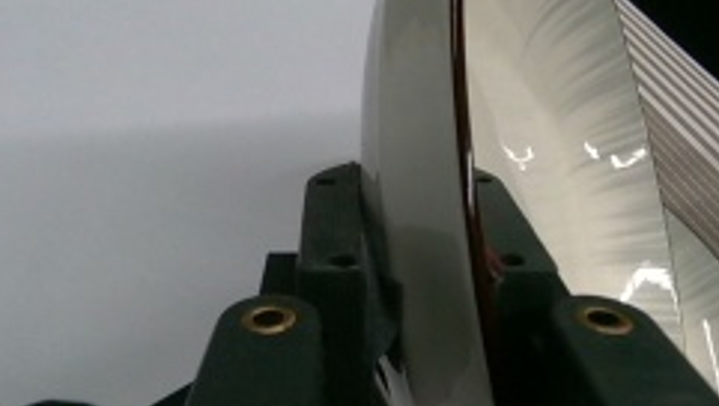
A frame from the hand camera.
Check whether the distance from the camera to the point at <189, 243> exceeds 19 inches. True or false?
false

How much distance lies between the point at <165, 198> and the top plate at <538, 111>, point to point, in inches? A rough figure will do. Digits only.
5

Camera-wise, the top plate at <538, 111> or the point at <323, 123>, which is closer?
top plate at <538, 111>

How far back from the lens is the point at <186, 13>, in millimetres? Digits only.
289

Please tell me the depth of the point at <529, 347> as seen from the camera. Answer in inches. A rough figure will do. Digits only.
3

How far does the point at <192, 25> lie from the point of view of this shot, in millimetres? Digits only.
285

